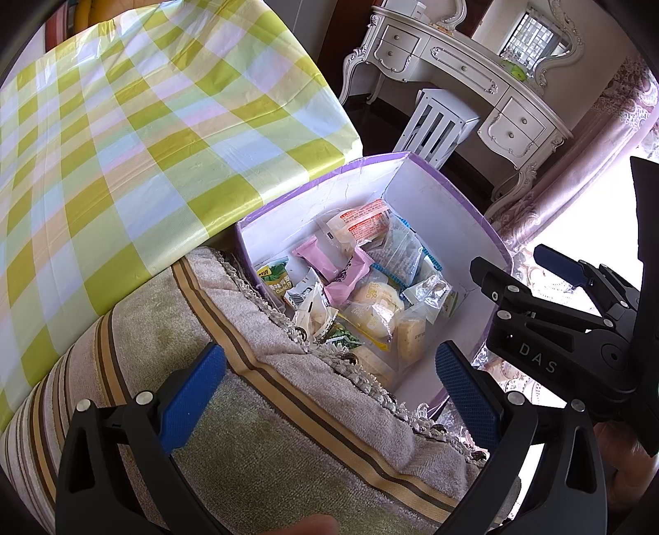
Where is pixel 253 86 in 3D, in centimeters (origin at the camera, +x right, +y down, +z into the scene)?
(-10.3, -25.3, 26.3)

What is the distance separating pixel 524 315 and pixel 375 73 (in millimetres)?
1892

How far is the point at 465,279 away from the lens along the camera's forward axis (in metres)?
0.398

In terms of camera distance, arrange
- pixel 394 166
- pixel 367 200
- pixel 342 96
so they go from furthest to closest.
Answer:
1. pixel 342 96
2. pixel 367 200
3. pixel 394 166

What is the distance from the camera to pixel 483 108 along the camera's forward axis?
970mm

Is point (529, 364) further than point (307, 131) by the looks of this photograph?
No

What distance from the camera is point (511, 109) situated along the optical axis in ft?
2.428

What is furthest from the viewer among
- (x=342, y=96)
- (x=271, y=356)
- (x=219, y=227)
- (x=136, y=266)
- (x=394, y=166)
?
(x=342, y=96)

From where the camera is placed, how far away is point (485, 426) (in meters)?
0.060

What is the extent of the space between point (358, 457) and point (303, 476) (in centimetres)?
2.3

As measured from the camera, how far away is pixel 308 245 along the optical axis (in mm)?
341

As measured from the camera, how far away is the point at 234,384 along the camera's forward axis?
0.321ft

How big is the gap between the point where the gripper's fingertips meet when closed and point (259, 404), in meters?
0.052

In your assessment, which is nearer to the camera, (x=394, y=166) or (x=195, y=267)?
(x=195, y=267)

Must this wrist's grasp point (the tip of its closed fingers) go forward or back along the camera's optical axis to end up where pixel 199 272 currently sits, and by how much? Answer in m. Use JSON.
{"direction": "forward", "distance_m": 0.038}

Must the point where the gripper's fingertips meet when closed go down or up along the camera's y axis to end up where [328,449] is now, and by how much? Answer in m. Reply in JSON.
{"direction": "down", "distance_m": 0.033}

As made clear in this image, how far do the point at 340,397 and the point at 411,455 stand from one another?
43mm

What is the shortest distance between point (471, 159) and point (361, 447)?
1858 millimetres

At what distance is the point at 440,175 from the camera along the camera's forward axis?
0.343 metres

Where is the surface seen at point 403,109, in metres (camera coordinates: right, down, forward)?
(0.522, -1.183, 1.491)

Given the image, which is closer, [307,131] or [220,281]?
[220,281]

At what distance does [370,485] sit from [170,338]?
11.3 cm

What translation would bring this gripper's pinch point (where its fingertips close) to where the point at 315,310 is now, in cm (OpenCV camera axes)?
(-1.5, 0.2, 13.1)

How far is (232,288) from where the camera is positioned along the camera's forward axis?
0.172 meters

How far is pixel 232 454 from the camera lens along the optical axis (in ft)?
0.240

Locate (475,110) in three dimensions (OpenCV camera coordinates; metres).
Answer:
(0.735, -0.833, 0.937)

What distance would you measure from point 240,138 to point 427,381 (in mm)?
337
